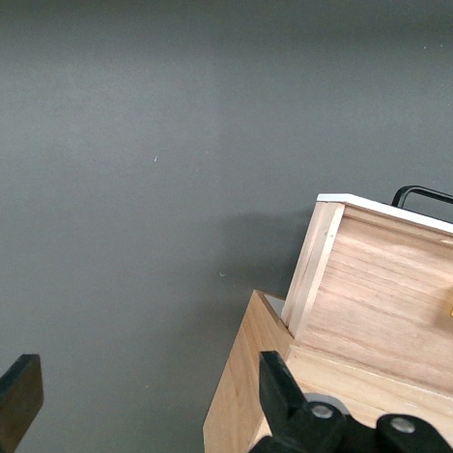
Question: Looking at the gripper, is the black bar handle off to its left or its right?
Answer: right

Question: What's the remaining forward stroke to the black bar handle? [cm] Number only.
Answer: 26.2

